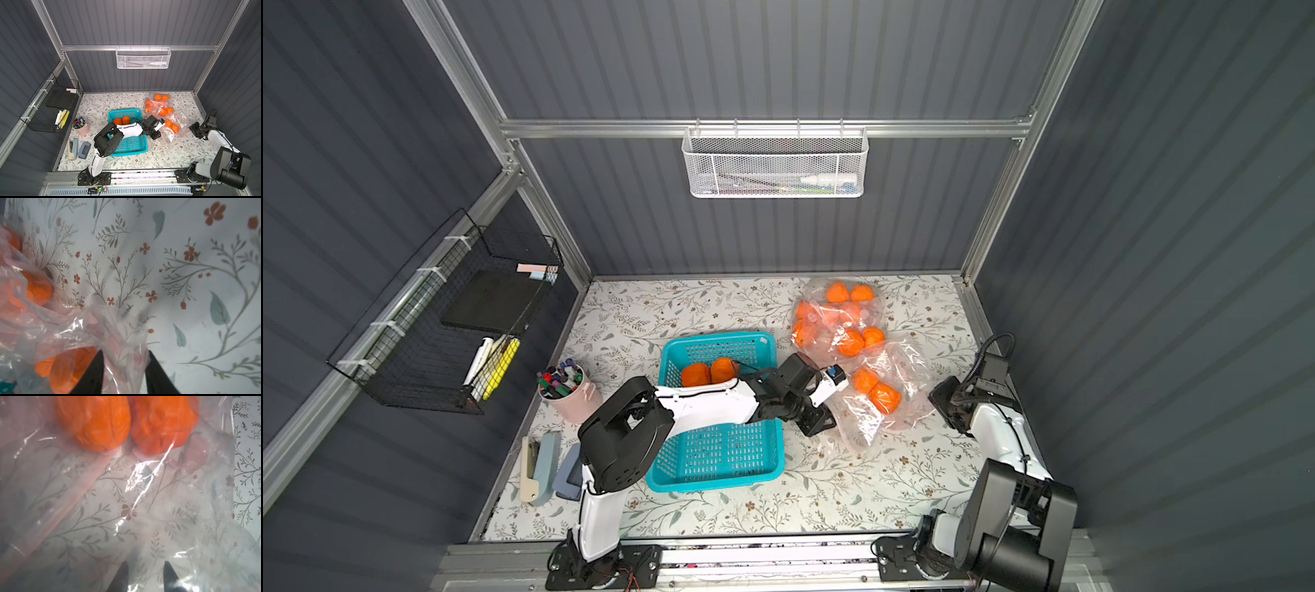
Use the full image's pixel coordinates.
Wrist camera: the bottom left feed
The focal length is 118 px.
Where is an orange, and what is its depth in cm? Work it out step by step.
Pixel: (93, 423)
Endpoints: (59, 424), (130, 424)
Size in pixels = 130 - 59 = 71 px
Physical size ~ 5.6 cm
Distance from the camera = focal length * physical size / size in pixels = 118 * 5.6 / 71 = 9.3 cm
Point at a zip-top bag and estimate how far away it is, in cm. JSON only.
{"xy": [167, 514], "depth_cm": 14.3}
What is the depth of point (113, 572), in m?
0.115
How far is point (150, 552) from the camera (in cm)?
12.9
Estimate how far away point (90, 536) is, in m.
0.115
